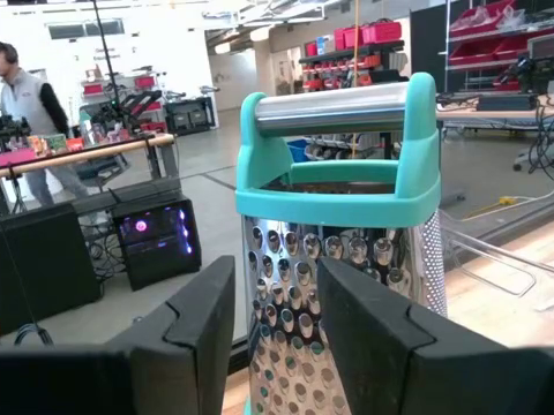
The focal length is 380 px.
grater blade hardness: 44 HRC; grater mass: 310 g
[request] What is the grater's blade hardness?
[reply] 44 HRC
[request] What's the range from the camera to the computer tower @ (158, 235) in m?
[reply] 2.25
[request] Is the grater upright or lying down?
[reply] The grater is standing upright.
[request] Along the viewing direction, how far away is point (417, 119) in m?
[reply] 0.19
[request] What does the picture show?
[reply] A metal box grater with a teal top and handle stands in front of a gripper's black fingers in a workshop.
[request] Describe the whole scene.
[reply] A box grater stands on a light wooden surface, close to two black gripper fingers. Behind it is a bright workshop with workbenches, shelves of red bins and a grey floor. A person stands at the left near a bench, with a black computer lit in purple below it.
